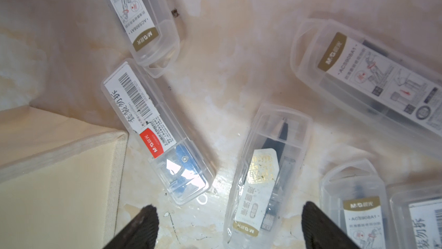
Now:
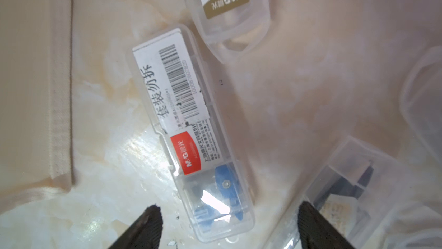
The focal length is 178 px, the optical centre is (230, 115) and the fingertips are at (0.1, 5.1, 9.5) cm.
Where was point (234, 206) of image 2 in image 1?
[195, 174]
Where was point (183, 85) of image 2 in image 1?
[138, 97]
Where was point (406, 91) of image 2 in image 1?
[293, 58]
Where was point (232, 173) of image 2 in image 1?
[185, 149]
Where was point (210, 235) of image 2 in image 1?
[183, 198]
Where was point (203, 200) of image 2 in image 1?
[172, 174]
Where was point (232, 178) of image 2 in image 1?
[187, 154]
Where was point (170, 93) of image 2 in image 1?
[131, 105]
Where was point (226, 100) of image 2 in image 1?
[176, 100]
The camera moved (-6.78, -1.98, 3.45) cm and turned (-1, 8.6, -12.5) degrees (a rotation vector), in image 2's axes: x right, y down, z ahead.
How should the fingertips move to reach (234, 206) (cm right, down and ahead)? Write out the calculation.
Match in image 1: (195, 174)
Lens distortion: small
Corrected for the turn = (195, 174) rotated by (1, -8.6, 12.5) degrees = (154, 161)
Shift in x = 154 − 234 = -80 px
Pixels from centre = 154 − 230 = -76 px
Depth = (focal length × move right − pixels from centre × move ahead) ÷ shift = (178 × (-6.78) − (-76) × 3.45) ÷ (-80) = (-1206.84 − (-262.2)) ÷ (-80) = -944.64 ÷ (-80) = 11.8 cm
Right of the camera ≈ 0.3 cm
Down from the camera ≈ 5.7 cm
From the fingertips = (right, down, depth) − fingertips = (0.3, 5.7, 11.8) − (0.1, 5.1, 9.5) = (0.2, 0.6, 2.3) cm
Between the fingers? no
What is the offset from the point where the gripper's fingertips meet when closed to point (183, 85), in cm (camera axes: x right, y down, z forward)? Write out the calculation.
Match in image 1: (138, 97)
Lens distortion: small
Corrected for the turn = (138, 97) rotated by (1, -8.6, 12.5) degrees = (108, 68)
Shift in x = 108 − 183 = -75 px
Pixels from centre = 108 − 230 = -122 px
Depth = (focal length × move right − pixels from centre × move ahead) ÷ shift = (178 × (-6.78) − (-122) × 3.45) ÷ (-75) = (-1206.84 − (-420.9)) ÷ (-75) = -785.94 ÷ (-75) = 10.5 cm
Right of the camera ≈ -2.8 cm
Down from the camera ≈ -1.6 cm
From the fingertips = (right, down, depth) − fingertips = (-2.8, -1.6, 10.5) − (0.1, 5.1, 9.5) = (-2.9, -6.7, 1.0) cm
Between the fingers? no
